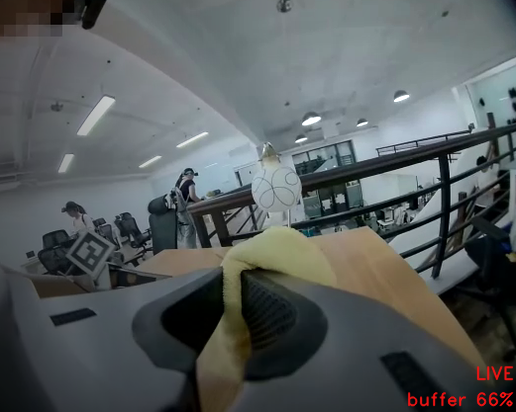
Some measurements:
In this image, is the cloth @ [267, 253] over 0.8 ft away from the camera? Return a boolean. False
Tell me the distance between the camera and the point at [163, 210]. 4.0 ft
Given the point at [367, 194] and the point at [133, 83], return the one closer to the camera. The point at [133, 83]
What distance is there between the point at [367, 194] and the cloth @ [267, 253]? 29.0 ft
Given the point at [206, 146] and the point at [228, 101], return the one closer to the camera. The point at [228, 101]
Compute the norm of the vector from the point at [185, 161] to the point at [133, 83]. 12.0 ft
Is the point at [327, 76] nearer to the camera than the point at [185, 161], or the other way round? The point at [327, 76]
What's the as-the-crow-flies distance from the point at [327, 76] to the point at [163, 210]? 16.8 ft
